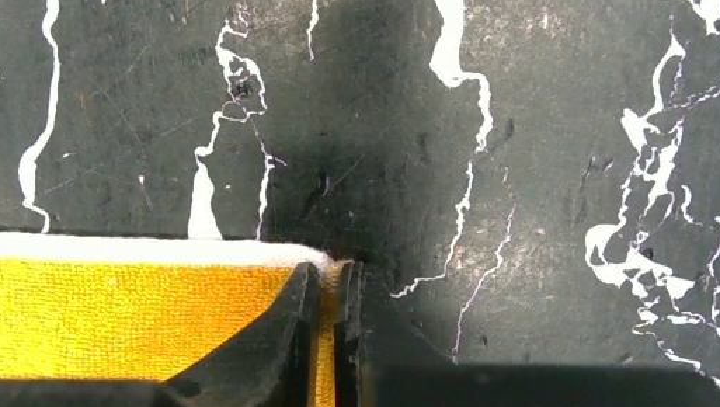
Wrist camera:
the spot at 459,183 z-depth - 147 mm
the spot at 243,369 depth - 81 mm
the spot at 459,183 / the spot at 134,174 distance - 79 mm
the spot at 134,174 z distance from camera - 148 mm
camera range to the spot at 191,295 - 154 mm
